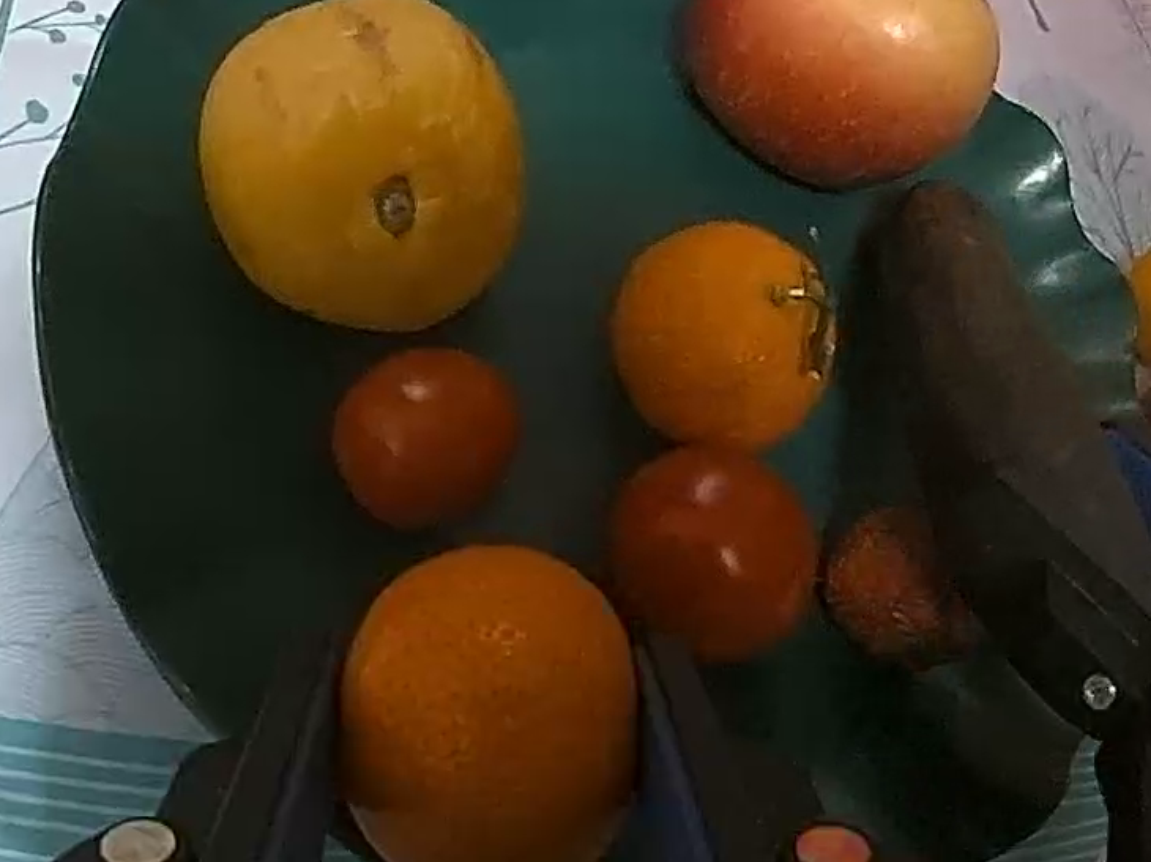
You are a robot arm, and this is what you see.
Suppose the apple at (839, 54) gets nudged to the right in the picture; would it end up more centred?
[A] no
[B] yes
[A]
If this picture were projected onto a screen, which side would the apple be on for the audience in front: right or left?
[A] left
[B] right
[B]
